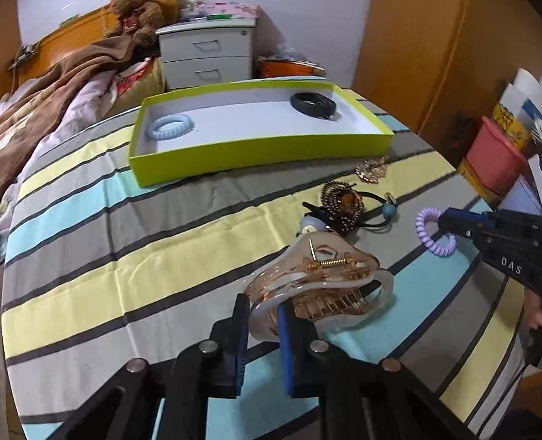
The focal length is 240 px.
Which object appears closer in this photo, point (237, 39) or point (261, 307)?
point (261, 307)

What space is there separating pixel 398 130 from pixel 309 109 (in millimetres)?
153

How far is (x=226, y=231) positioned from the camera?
6.87 inches

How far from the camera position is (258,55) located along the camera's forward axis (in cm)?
111.6

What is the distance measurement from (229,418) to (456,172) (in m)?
0.402

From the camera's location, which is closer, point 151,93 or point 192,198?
point 192,198

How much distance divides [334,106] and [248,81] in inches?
4.84

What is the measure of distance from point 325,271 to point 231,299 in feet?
0.209

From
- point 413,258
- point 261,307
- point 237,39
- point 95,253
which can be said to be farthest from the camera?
point 237,39

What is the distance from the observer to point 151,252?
0.156 m

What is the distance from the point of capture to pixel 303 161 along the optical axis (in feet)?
0.770

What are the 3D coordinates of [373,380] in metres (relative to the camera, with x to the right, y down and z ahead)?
(0.035, 0.052, 0.060)

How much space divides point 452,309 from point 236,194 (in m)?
0.213

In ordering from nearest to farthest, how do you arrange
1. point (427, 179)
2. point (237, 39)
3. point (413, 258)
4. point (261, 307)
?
1. point (261, 307)
2. point (413, 258)
3. point (427, 179)
4. point (237, 39)

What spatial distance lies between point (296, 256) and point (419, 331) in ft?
0.379

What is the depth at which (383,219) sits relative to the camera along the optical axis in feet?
0.651

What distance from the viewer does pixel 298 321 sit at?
92mm

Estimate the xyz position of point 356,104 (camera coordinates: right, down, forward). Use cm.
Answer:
(11.9, -16.3, 28.9)

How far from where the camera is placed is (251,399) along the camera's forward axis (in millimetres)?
105

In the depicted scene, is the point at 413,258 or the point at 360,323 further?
the point at 413,258

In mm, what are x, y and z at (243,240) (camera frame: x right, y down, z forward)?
(-20, 15, 172)

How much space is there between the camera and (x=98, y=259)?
0.146 metres

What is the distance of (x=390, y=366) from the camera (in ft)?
0.203
